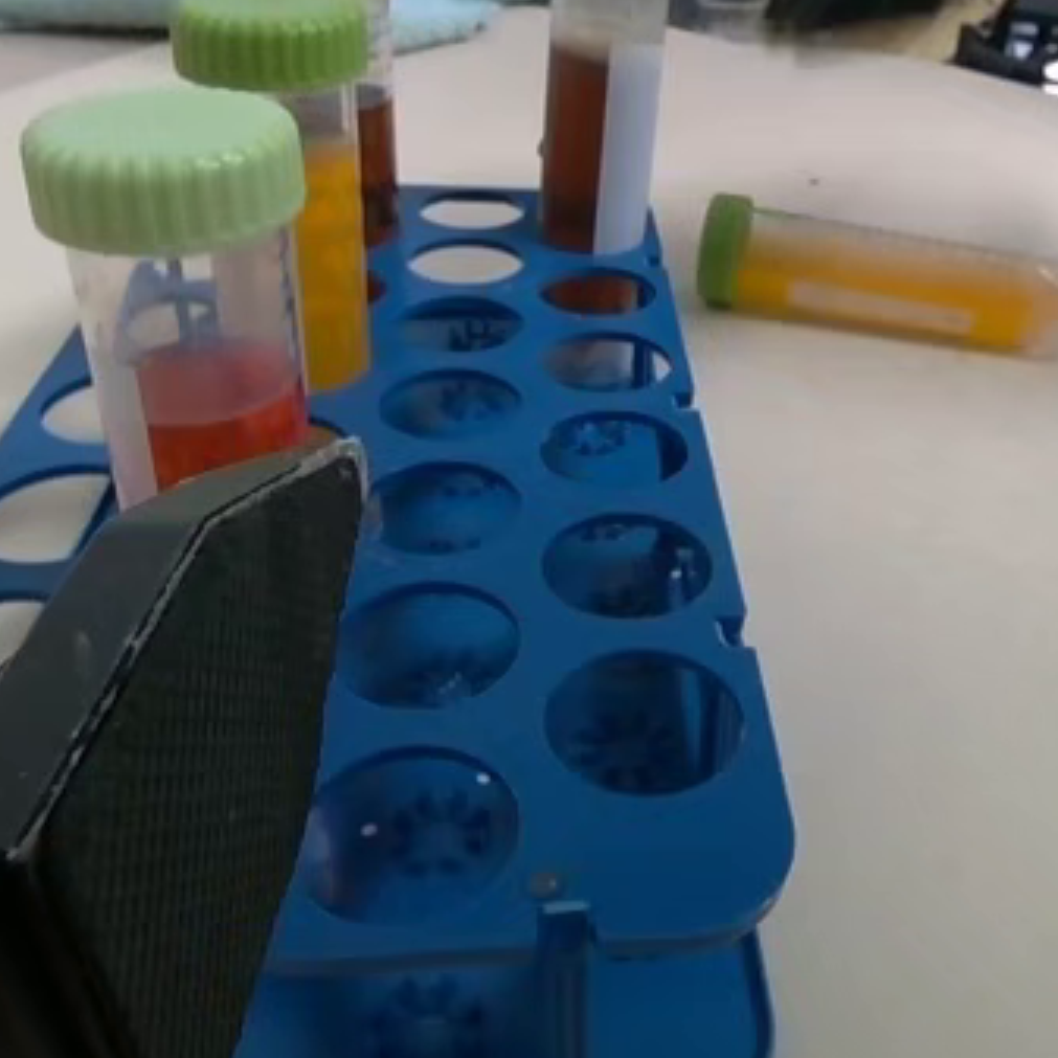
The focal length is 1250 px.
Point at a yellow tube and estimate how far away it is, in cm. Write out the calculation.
Position in the image: (767, 262)
Opposite edges: (874, 331), (893, 233)
Apparent span = √((893 - 874)² + (331 - 233)²) = 100 px
Physical span ≈ 3.2 cm
Depth = focal length · physical span / apparent span = 1250 · 3.2 / 100 = 40.0 cm
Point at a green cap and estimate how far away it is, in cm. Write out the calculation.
Position in the image: (167, 167)
Opposite edges: (28, 184), (300, 162)
Apparent span = √((300 - 28)² + (184 - 162)²) = 273 px
Physical span ≈ 3.2 cm
Depth = focal length · physical span / apparent span = 1250 · 3.2 / 273 = 14.7 cm
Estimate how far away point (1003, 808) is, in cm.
21.3
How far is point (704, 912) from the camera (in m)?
0.143
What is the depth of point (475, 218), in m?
0.338
